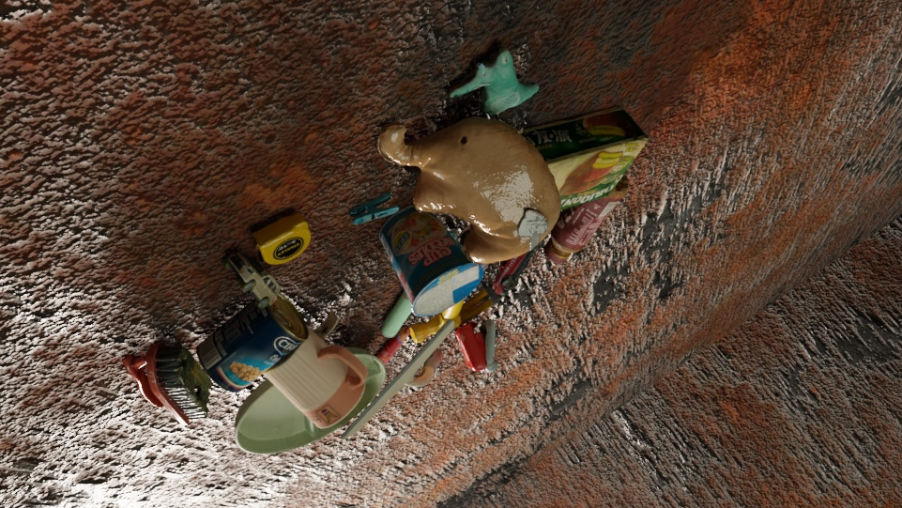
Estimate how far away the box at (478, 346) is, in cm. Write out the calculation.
Opposite edges: (473, 321), (473, 372)
Physical size across the line of sight: about 8.0 cm
Size in the image = 372 - 321 = 51 px
Focal length: about 860 px
Depth = focal length * physical size / size in the image = 860 * 8.0 / 51 = 134.9 cm
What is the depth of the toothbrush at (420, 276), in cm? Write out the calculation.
Opposite edges: (393, 217), (392, 337)
Physical size across the line of sight: about 16.6 cm
Size in the image = sqrt((393 - 392)^2 + (337 - 217)^2) = 120 px
Depth = focal length * physical size / size in the image = 860 * 16.6 / 120 = 119.0 cm
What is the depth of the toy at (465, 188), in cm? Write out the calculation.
Opposite edges: (390, 124), (528, 251)
Physical size across the line of sight: about 20.1 cm
Size in the image = sqrt((528 - 390)^2 + (251 - 124)^2) = 188 px
Depth = focal length * physical size / size in the image = 860 * 20.1 / 188 = 91.9 cm
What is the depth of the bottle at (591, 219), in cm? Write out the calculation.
Opposite edges: (624, 177), (555, 263)
Physical size across the line of sight: about 16.3 cm
Size in the image = sqrt((624 - 555)^2 + (263 - 177)^2) = 110 px
Depth = focal length * physical size / size in the image = 860 * 16.3 / 110 = 127.4 cm
